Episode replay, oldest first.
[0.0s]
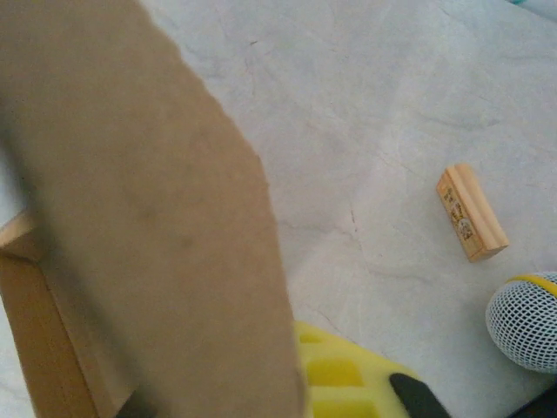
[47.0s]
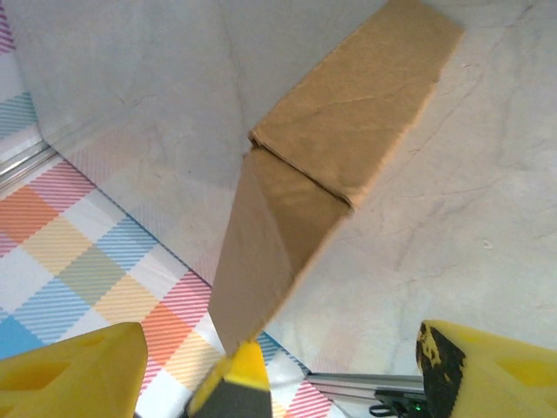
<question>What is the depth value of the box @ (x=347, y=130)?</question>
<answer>115 mm</answer>
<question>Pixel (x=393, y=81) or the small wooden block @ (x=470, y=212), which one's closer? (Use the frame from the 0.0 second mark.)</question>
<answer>the small wooden block @ (x=470, y=212)</answer>
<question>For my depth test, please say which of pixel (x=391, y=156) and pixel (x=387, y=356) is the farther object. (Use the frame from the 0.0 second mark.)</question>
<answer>pixel (x=391, y=156)</answer>
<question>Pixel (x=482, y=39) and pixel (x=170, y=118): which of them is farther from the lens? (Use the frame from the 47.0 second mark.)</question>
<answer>pixel (x=170, y=118)</answer>
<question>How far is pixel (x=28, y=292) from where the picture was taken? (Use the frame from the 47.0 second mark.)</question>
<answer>601 mm</answer>
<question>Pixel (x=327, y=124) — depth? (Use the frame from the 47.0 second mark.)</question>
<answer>115 mm</answer>
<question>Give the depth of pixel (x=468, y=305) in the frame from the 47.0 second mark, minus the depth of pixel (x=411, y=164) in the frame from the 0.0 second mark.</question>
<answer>47 mm</answer>
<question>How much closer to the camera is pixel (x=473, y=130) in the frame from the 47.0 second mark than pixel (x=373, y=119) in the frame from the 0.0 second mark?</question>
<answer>80 mm</answer>
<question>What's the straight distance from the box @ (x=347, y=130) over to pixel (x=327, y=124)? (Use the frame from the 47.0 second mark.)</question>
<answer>7 mm</answer>
